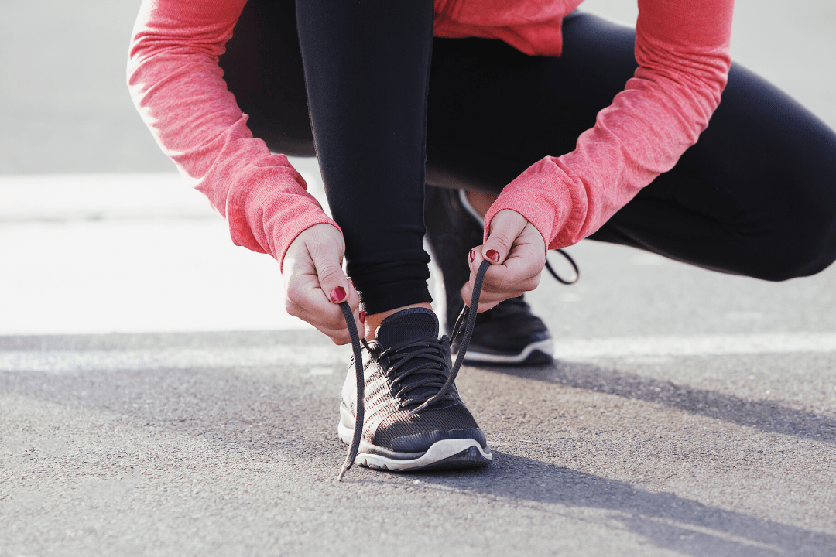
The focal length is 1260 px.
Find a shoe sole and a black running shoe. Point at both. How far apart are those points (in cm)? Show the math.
Shoe sole: pixel (429, 459), depth: about 91.0 cm
Black running shoe: pixel (495, 322), depth: about 125.6 cm
Difference in the image plane: about 11.1 cm
Depth difference = 125.6 - 91.0 = 34.6 cm
Distance = sqrt(difference in the image plane^2 + depth difference^2) = sqrt(11.1^2 + 34.6^2) = 36.3 cm
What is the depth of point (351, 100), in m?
0.94
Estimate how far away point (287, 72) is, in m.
1.13
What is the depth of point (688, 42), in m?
1.02
